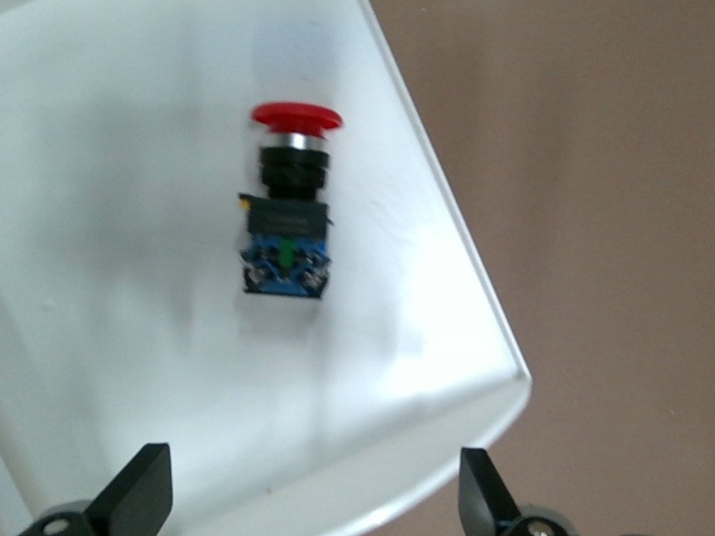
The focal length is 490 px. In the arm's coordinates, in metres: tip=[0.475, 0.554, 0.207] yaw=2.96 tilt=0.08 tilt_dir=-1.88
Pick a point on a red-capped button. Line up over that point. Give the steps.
Red-capped button: at (302, 118)
Going straight down, the gripper lands at: (327, 394)
Offset right in the picture: about -0.007 m
Offset up in the picture: about 0.125 m
Picture right, in the arm's axes = (cos(yaw), sin(yaw)) = (cos(2.96), sin(2.96)) = (-0.984, 0.181)
Picture up, in the arm's axes = (-sin(yaw), cos(yaw)) = (-0.181, -0.984)
Move = offset right * picture right + offset up * picture up = -0.007 * (-0.984, 0.181) + 0.125 * (-0.181, -0.984) = (-0.016, -0.124) m
Target = tip + move = (0.475, 0.554) + (-0.016, -0.124) = (0.459, 0.430) m
Distance to move = sqrt((-0.016)^2 + (-0.124)^2) = 0.125 m
Lined up before moving (within 0.02 m)? 0.125 >= 0.02, so no
